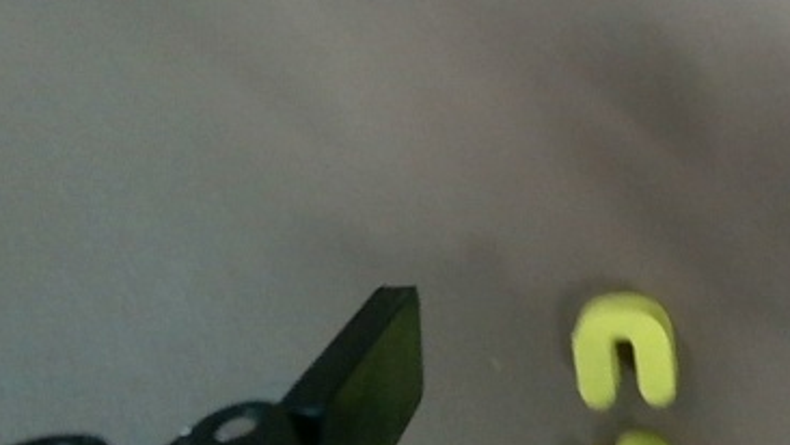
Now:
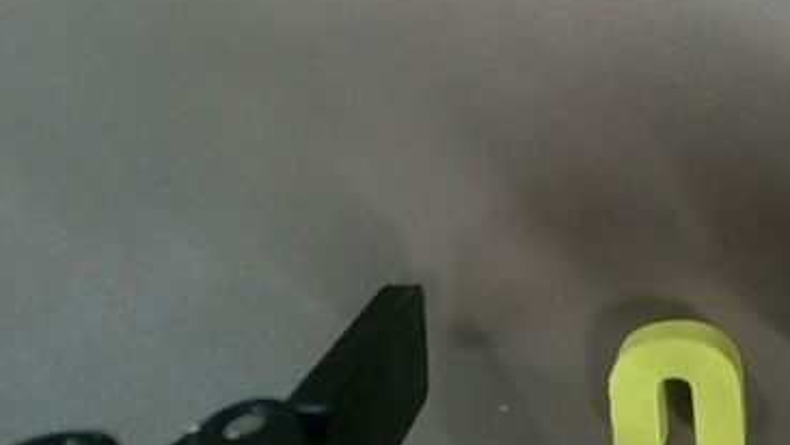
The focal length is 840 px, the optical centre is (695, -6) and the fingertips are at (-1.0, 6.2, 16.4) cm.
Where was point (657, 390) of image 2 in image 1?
[609, 349]
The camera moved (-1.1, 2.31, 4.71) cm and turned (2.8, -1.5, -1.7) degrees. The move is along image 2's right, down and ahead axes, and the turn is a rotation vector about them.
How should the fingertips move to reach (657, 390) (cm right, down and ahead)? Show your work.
Match in image 1: (609, 349)
Lens distortion: small
Without the rotation = (609, 349) rotated by (-2.8, 1.5, 1.7) degrees = (618, 395)
Disparity in x = 618 − 657 = -39 px
Pixels from centre = 618 − 695 = -77 px
Depth = (focal length × move right − pixels from centre × move ahead) / disparity = (840 × (-1.1) − (-77) × 4.71) / (-39) = (-924 − (-362.67)) / (-39) = -561.33 / (-39) = 14.4 cm
Right of the camera = (x − centre x) × depth / focal length = (657 − 695) × 14.4 / 840 = -0.7 cm
Down from the camera = (y − centre y) × depth / focal length = (390 − (-6)) × 14.4 / 840 = 6.8 cm
From the fingertips = (right, down, depth) − fingertips = (-0.7, 6.8, 14.4) − (-1.0, 6.2, 16.4) = (0.3, 0.6, -2.0) cm
If I closed now, would that point be between the fingertips? yes
